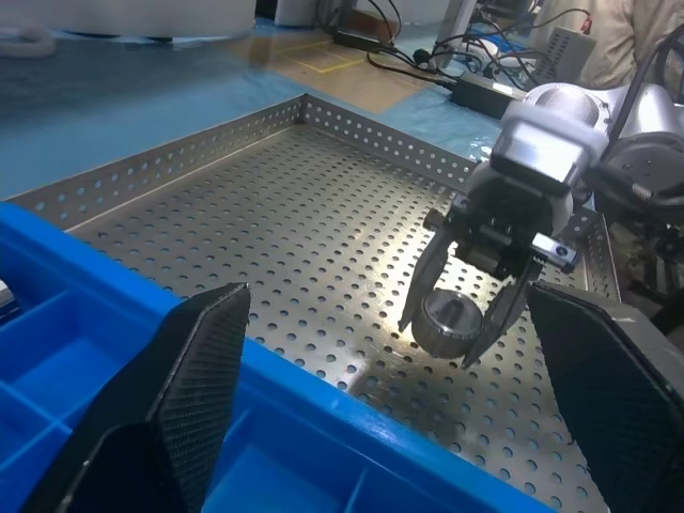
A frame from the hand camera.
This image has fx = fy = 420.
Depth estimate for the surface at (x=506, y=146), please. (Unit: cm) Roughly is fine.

22

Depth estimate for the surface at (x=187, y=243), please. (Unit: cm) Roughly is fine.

32

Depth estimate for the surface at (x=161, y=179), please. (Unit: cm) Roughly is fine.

37

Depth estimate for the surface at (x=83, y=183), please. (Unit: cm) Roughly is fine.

31

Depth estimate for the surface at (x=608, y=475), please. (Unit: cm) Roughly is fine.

7

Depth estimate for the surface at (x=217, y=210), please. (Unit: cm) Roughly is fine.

37

